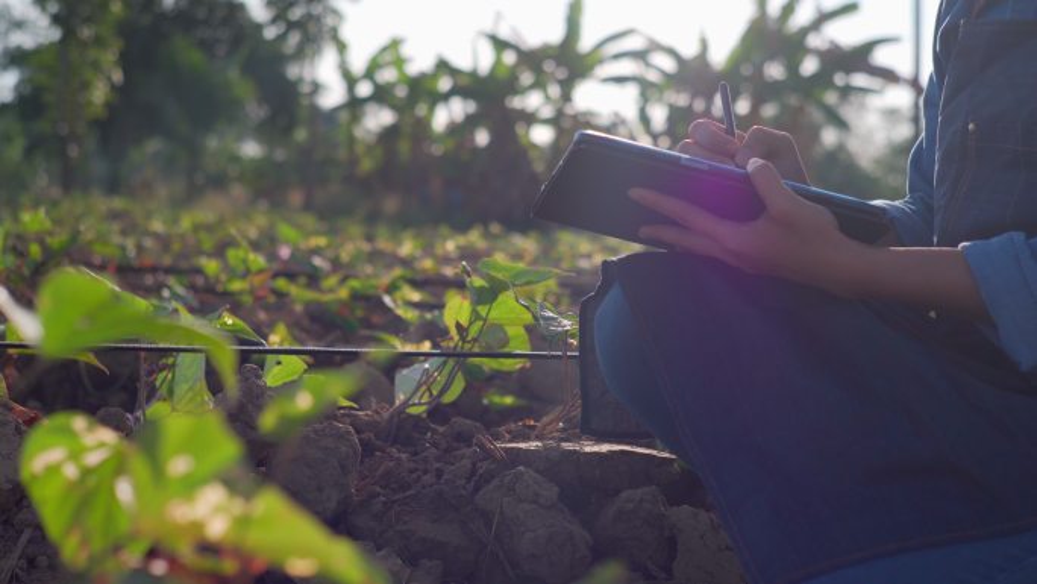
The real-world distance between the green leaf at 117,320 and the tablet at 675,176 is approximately 0.55 m.
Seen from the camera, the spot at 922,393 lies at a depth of 1.24 m.
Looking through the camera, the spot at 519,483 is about 1.36 m away.
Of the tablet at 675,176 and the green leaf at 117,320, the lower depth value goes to the green leaf.
